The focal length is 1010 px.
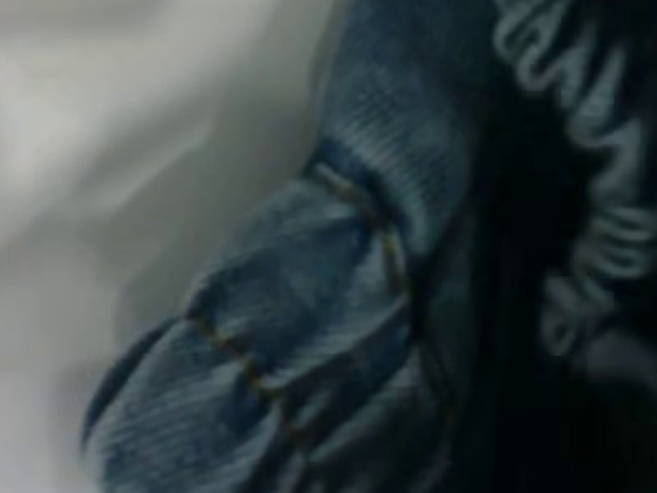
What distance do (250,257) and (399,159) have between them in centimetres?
2.3

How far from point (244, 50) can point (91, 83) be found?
0.020 m

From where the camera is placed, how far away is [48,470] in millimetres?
124

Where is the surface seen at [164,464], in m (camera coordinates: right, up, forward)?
(-0.018, -0.024, 0.112)

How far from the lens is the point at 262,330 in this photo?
115 millimetres

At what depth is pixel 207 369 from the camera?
4.44 inches

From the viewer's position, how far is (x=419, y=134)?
0.126 m

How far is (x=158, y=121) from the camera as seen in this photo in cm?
12.7

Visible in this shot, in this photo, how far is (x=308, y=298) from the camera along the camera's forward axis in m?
0.117

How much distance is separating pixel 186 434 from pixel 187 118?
1.59 inches

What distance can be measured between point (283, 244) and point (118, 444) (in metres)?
0.029

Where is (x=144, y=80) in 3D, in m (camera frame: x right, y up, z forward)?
(-0.023, 0.021, 0.125)

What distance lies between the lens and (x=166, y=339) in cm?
11.3

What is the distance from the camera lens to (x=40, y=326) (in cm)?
12.2

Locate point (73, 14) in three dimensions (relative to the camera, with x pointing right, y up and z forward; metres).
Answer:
(-0.030, 0.027, 0.120)

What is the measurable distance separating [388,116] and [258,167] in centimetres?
1.9

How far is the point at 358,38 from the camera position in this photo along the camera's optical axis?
0.417 ft

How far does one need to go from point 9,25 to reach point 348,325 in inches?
2.03
